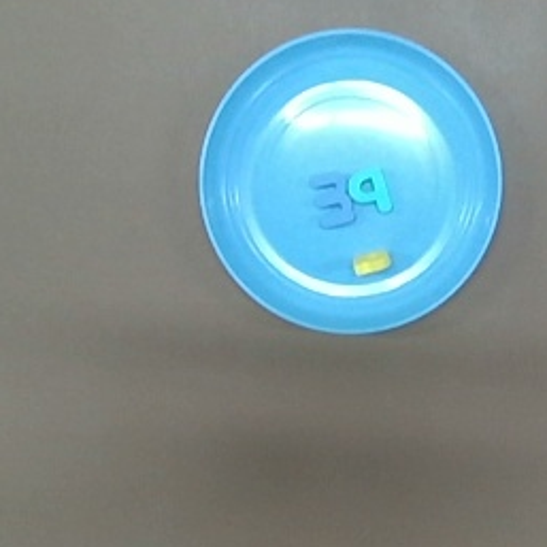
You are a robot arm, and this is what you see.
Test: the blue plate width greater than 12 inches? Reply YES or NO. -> NO
